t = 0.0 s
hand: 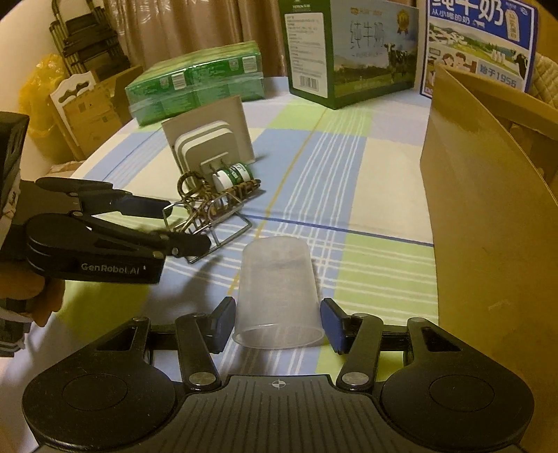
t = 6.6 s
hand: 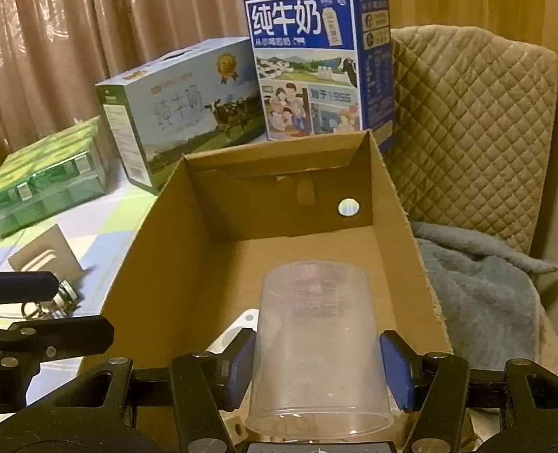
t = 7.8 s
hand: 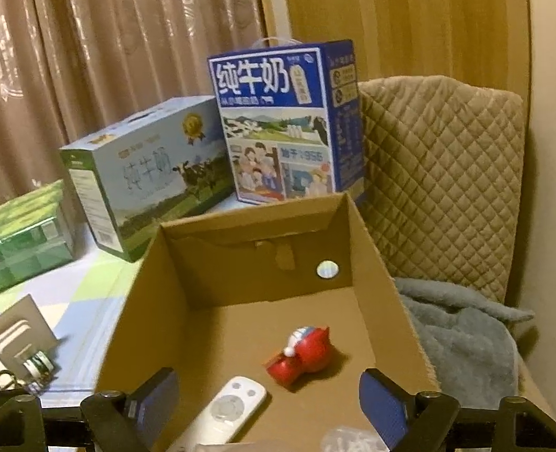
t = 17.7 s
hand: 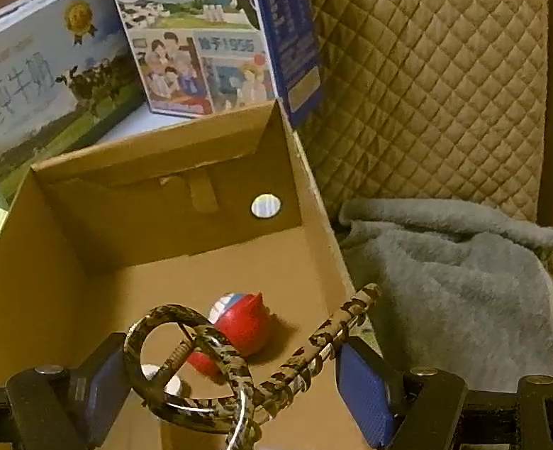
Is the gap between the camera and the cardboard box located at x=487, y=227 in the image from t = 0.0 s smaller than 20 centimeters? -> yes
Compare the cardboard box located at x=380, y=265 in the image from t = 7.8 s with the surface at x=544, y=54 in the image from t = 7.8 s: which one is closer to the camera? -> the cardboard box located at x=380, y=265 in the image from t = 7.8 s
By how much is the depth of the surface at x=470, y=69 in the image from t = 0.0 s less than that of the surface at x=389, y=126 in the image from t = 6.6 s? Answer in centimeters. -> 30.7 centimeters
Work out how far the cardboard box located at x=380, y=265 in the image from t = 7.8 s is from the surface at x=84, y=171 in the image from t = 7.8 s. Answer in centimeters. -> 47.3 centimeters
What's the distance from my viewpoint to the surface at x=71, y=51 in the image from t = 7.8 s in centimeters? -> 129.0 centimeters
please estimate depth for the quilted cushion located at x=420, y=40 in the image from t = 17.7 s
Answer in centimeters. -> 65.8 centimeters
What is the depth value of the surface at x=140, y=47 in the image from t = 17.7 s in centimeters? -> 62.7 centimeters
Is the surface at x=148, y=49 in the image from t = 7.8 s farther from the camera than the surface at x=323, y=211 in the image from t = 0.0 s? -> yes
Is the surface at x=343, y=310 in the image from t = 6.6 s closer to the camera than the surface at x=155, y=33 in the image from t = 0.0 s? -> yes
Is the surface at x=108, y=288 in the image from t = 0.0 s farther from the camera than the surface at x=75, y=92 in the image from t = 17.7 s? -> no
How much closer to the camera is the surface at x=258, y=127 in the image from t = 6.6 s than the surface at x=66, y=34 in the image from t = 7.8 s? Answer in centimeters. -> 51.8 centimeters
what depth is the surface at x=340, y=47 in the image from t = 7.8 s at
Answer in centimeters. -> 51.8 centimeters
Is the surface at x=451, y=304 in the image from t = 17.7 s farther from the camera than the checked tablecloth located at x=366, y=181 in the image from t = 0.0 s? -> yes
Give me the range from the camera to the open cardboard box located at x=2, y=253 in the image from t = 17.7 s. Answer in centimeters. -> 32.4 centimeters
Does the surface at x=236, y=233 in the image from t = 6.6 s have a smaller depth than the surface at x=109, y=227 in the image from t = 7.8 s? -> yes
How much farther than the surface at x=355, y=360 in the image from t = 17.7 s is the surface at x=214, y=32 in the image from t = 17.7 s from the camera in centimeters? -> 43.0 centimeters
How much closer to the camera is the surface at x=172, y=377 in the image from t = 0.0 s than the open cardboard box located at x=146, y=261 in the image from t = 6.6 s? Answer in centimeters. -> 17.1 centimeters
